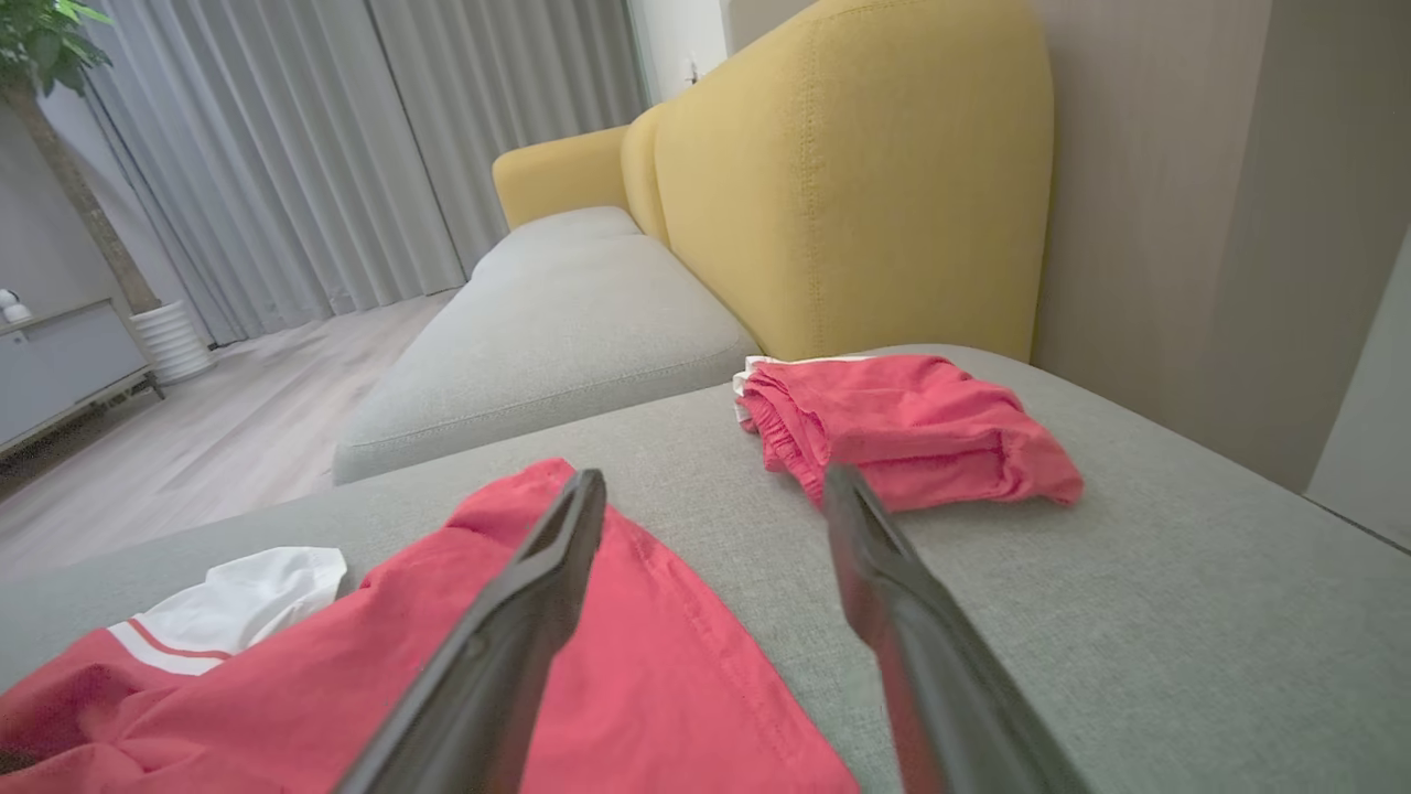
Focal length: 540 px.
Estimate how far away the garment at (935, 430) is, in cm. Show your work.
Real span ≈ 14.4 cm
Endpoints: (762, 437), (1043, 427)
Apparent span = √((1043 - 762)² + (437 - 427)²) = 281 px
Distance = focal length × real span / apparent span = 540 × 14.4 / 281 = 27.7 cm
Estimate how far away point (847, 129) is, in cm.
51.9
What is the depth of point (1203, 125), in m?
0.437
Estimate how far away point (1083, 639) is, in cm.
20.8
